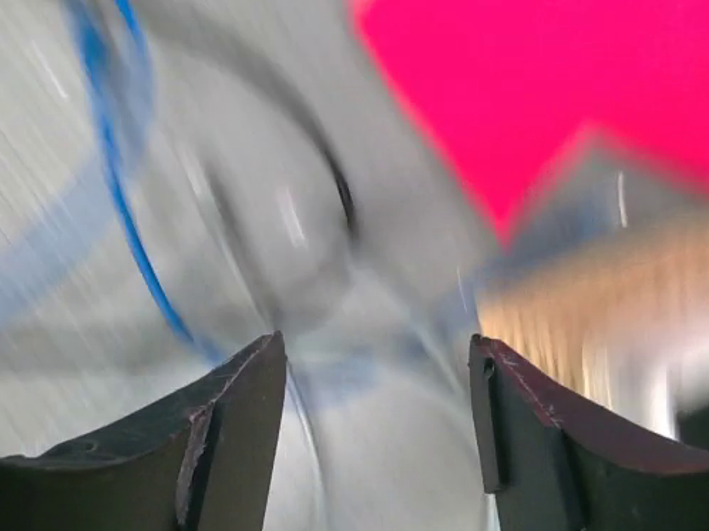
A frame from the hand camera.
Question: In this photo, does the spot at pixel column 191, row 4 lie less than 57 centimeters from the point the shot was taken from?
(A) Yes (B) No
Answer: A

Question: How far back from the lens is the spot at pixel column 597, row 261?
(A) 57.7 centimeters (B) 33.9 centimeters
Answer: B

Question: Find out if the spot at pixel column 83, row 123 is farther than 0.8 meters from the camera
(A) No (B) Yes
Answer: A

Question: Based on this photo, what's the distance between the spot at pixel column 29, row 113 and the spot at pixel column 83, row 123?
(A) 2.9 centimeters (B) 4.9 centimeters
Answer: A

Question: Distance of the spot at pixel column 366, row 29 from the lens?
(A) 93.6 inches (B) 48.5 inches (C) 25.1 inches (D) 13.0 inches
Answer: D

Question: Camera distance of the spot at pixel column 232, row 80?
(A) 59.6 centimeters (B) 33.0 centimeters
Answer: B

